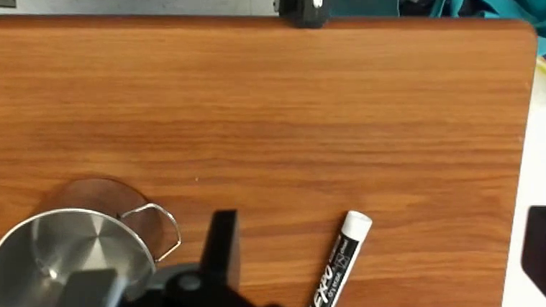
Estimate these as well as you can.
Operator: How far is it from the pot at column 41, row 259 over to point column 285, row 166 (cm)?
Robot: 18.1 centimeters
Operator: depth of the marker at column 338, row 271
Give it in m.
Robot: 0.379 meters
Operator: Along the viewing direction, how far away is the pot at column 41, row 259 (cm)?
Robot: 37.1 centimeters
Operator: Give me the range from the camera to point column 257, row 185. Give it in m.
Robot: 0.375 meters
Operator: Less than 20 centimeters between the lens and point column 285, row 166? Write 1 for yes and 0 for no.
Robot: 0
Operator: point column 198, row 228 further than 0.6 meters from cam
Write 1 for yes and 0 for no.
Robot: 0
